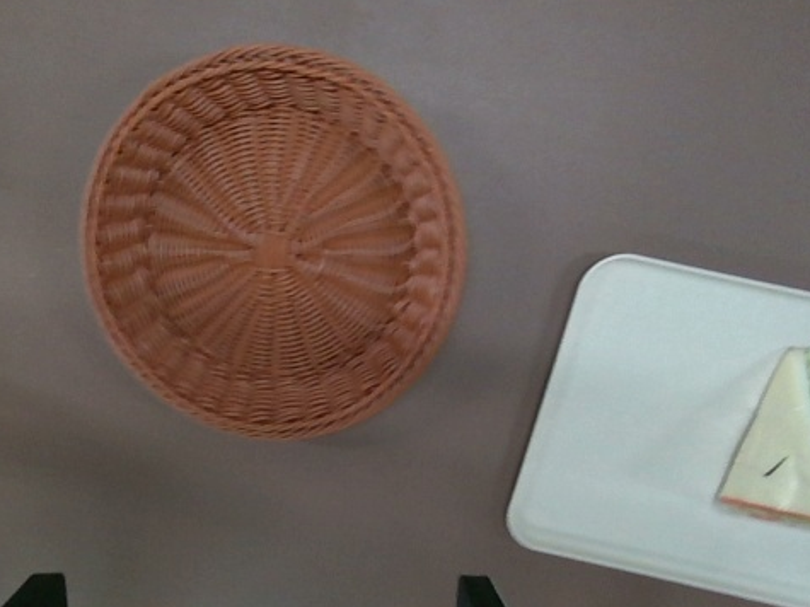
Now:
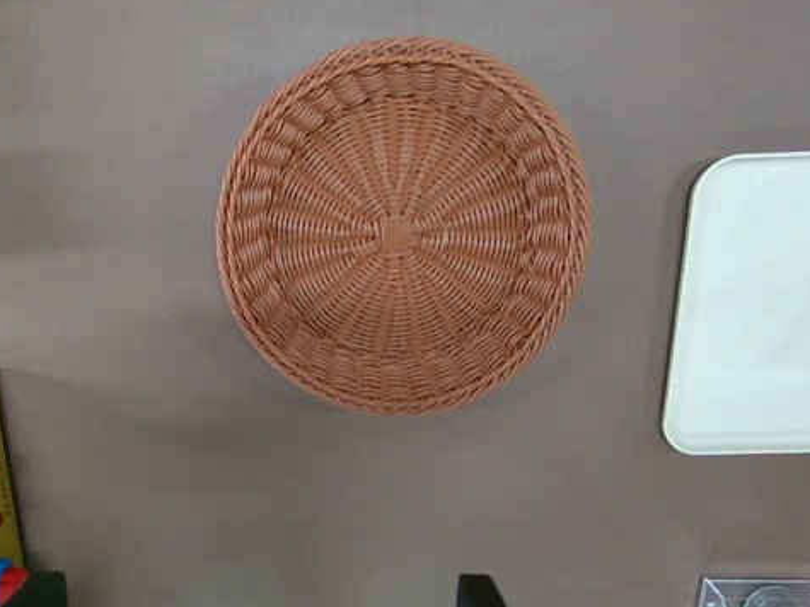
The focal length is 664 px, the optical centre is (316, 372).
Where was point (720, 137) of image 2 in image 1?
[620, 234]
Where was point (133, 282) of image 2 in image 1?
[7, 233]
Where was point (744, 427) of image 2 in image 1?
[590, 533]
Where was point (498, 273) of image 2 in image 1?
[369, 315]
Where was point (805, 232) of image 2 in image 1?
[686, 350]
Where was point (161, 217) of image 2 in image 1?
[47, 174]
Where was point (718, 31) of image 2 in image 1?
[637, 126]
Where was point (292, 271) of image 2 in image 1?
[165, 262]
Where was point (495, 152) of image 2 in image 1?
[390, 191]
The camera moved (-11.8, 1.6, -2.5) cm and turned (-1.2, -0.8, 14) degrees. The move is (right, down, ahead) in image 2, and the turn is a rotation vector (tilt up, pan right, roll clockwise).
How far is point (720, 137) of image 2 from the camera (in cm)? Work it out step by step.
Same point in image 1: (620, 234)
Lens distortion: small
Without the rotation = (620, 234) rotated by (1.2, 0.8, -14) degrees = (588, 147)
Shift in x = 588 - 720 = -132 px
Pixels from centre = 588 - 316 = 272 px
Depth = (focal length × move right - pixels from centre × move ahead) / shift = (664 × (-11.8) - 272 × (-2.5)) / (-132) = (-7835.2 - (-680)) / (-132) = -7155.2 / (-132) = 54.2 cm
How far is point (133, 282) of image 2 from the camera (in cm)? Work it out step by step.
Same point in image 1: (7, 233)
Lens distortion: small
Without the rotation = (7, 233) rotated by (1.2, 0.8, -14) degrees = (-9, 297)
Shift in x = -9 - 133 = -142 px
Pixels from centre = -9 - 316 = -325 px
Depth = (focal length × move right - pixels from centre × move ahead) / shift = (664 × (-11.8) - (-325) × (-2.5)) / (-142) = (-7835.2 - 812.5) / (-142) = -8647.7 / (-142) = 60.9 cm
